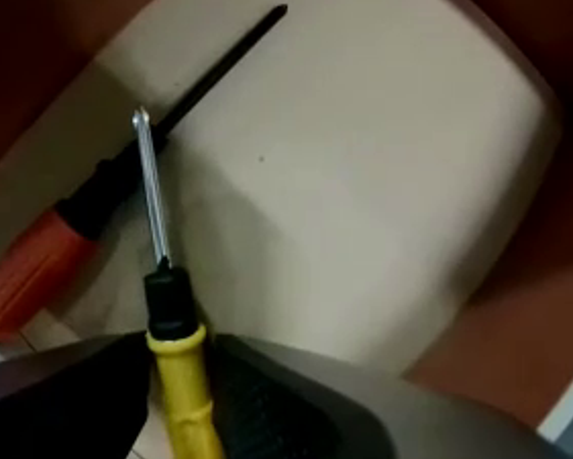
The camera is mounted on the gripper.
Locate an orange-handled screwdriver with one point. Write unknown for anything that's not in the picture.

column 39, row 266

